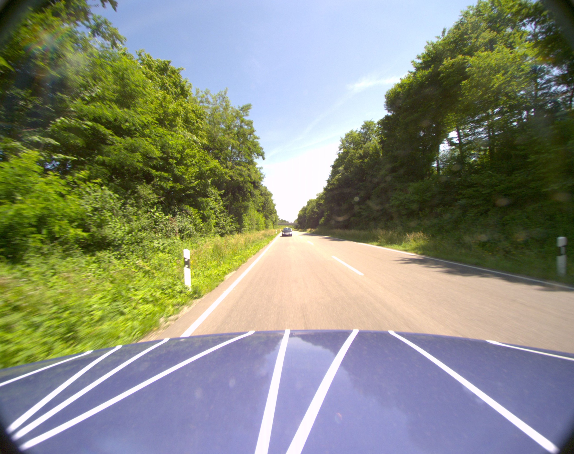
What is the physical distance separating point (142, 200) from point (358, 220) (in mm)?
28388

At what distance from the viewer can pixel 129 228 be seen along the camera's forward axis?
775 centimetres

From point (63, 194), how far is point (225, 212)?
13.2 m

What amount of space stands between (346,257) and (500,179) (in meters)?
9.50

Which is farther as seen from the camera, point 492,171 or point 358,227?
point 358,227

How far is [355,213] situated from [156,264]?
3176 centimetres

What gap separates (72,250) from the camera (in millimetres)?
6148

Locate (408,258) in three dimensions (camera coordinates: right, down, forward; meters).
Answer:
(5.63, 1.35, 9.43)

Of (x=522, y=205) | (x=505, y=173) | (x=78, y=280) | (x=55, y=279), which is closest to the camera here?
(x=55, y=279)

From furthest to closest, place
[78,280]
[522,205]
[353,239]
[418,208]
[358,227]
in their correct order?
[358,227] > [353,239] > [418,208] > [522,205] > [78,280]

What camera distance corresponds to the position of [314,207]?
75223 mm

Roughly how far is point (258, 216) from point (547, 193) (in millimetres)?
37340

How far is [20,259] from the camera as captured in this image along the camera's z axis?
14.8 ft

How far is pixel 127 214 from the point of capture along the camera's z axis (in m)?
8.26

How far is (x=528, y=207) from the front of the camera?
414 inches

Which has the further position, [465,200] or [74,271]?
[465,200]

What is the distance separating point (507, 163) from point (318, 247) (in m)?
12.4

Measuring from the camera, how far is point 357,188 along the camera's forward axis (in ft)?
114

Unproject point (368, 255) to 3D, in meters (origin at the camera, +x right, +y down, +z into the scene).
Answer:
(4.35, 1.41, 10.90)

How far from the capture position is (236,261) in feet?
32.1

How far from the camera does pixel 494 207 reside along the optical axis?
40.3ft

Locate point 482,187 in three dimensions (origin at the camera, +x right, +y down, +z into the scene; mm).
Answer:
(12618, -2696, 13061)

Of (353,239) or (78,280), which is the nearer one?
(78,280)
